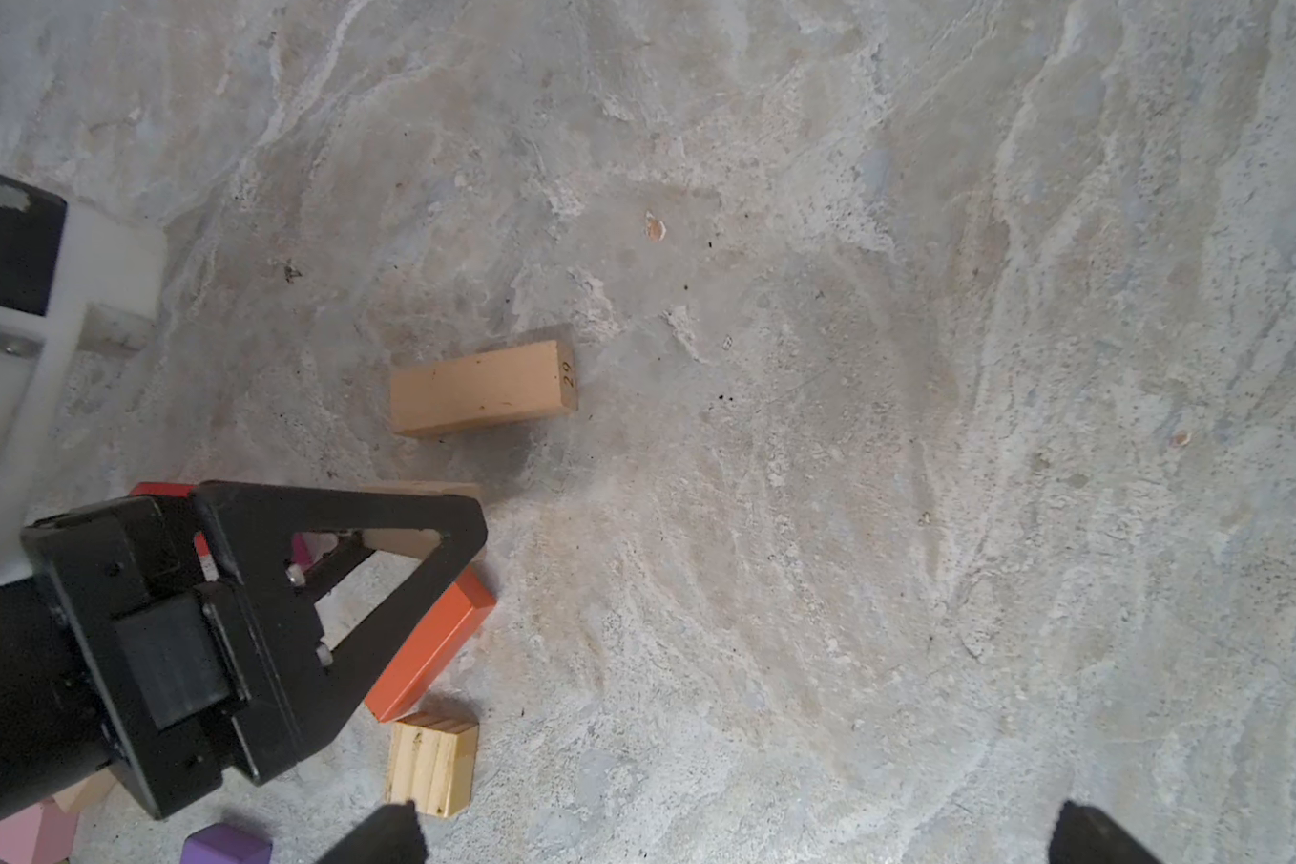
- Which direction in the image, down or up, should the small tan cube @ (431,740) be moved toward the tan block @ (501,387)?
= up
- Judging by the image, which way, down or up, should the orange block @ (431,653) go to reach the tan block @ (501,387)?
= up
- With the gripper fingers opening to 50 millimeters, is the small tan cube @ (431,740) too wide to fit between them? Write 1 for yes and 0 for no.
= 0
- Please say whether the tan block @ (501,387) is too wide for gripper fingers that open to 40 millimeters. Write 1 for yes and 0 for no.
= 0
